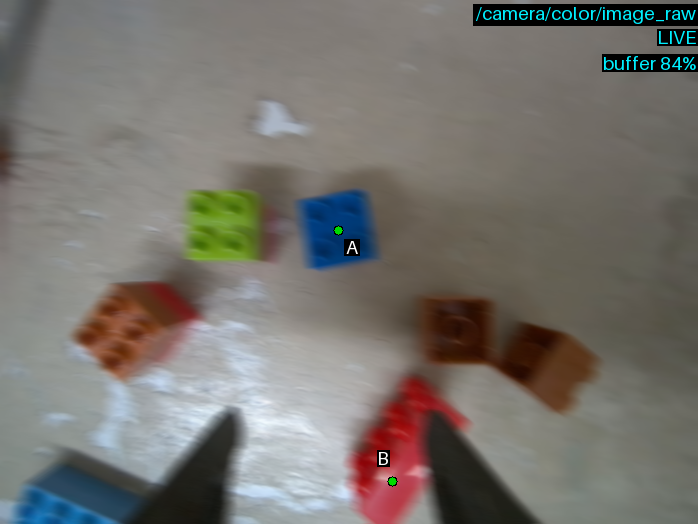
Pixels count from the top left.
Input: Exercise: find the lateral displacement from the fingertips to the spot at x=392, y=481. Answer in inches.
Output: 1.2 inches right.
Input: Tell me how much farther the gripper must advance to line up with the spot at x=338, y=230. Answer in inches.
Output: 2.6 inches.
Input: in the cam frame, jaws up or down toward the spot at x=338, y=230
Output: Up.
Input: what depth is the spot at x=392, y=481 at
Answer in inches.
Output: 5.5 inches.
